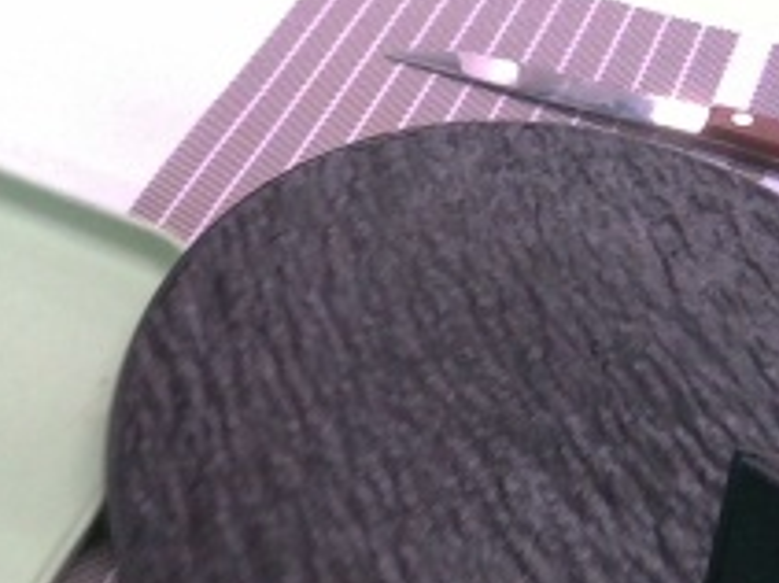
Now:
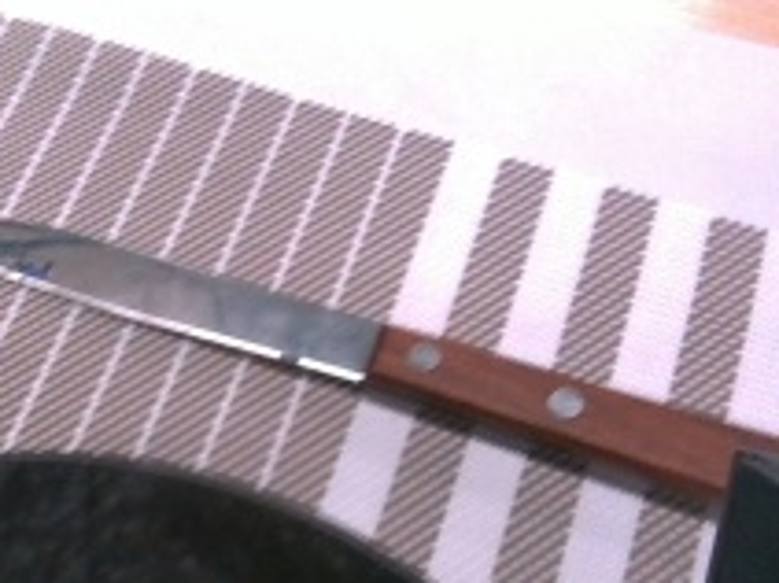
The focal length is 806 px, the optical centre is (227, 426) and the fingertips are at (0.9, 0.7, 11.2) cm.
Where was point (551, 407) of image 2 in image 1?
out of view
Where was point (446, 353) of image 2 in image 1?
[755, 118]
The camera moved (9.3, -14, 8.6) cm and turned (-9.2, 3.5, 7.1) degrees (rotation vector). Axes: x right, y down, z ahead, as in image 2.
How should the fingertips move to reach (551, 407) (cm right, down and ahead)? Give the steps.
Same point in image 1: out of view, so can't triangulate
Depth by eye: about 14.6 cm
Right of the camera = (x - centre x) * depth / focal length = (551 - 227) * 14.6 / 806 = 5.9 cm
Down from the camera = (y - centre y) * depth / focal length = (407 - 426) * 14.6 / 806 = -0.3 cm
From the fingertips = (right, down, depth) - fingertips = (5.9, -0.3, 14.6) - (0.9, 0.7, 11.2) = (5.0, -1.0, 3.4) cm
Is that point where the fingertips would close? no
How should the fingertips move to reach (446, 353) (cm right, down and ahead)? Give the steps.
Same point in image 1: (755, 118)
Lens distortion: small
Corrected for the turn = (755, 118) rotated by (9.2, -3.5, -7.1) degrees = (676, -91)
Shift in y = -91 - 353 = -444 px
Pixels from centre = -91 - 426 = -517 px
Depth = (focal length * move down - pixels from centre * move ahead) / shift = (806 * (-14) - (-517) * 8.6) / (-444) = (-11284 - (-4446.2)) / (-444) = -6837.8 / (-444) = 15.4 cm
Right of the camera = (x - centre x) * depth / focal length = (446 - 227) * 15.4 / 806 = 4.2 cm
Down from the camera = (y - centre y) * depth / focal length = (353 - 426) * 15.4 / 806 = -1.4 cm
From the fingertips = (right, down, depth) - fingertips = (4.2, -1.4, 15.4) - (0.9, 0.7, 11.2) = (3.3, -2.1, 4.2) cm
Is that point where the fingertips would close? no
